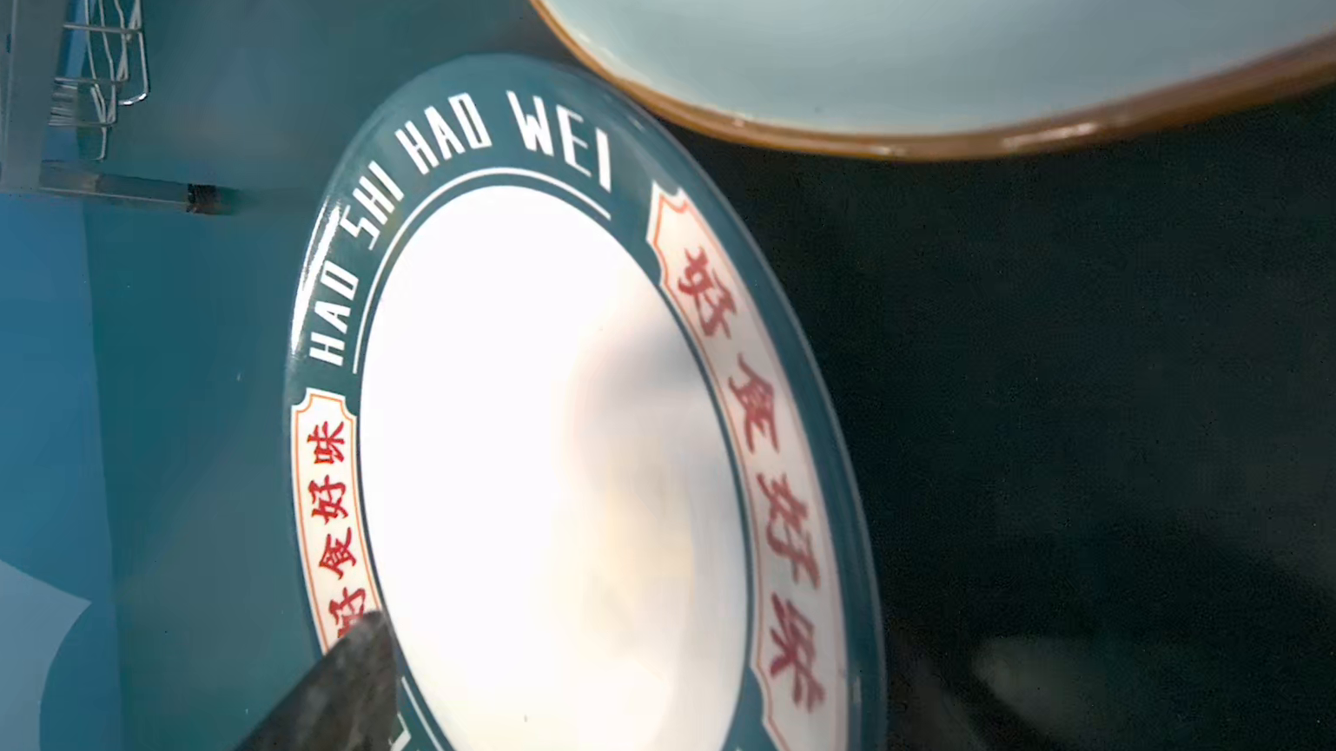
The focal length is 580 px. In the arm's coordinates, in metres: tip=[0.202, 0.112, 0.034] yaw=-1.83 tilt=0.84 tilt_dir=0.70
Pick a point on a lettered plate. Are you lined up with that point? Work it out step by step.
Lettered plate: pixel (574, 485)
Going straight down, the gripper lands at: (685, 603)
Offset right in the picture ≈ -0.030 m
Offset up in the picture ≈ 0.015 m
Picture right, in the arm's axes = (cos(yaw), sin(yaw)) = (cos(-1.83), sin(-1.83)) = (-0.256, -0.967)
Picture up, in the arm's axes = (-sin(yaw), cos(yaw)) = (0.967, -0.256)
Move = offset right × picture right + offset up × picture up = -0.030 × (-0.256, -0.967) + 0.015 × (0.967, -0.256) = (0.022, 0.025) m
Goal = tip + move = (0.202, 0.112) + (0.022, 0.025) = (0.224, 0.137) m
Length of the move = √(0.022² + 0.025²) = 0.033 m
Lined up (within 0.02 m)? 0.033 ≥ 0.02, so no
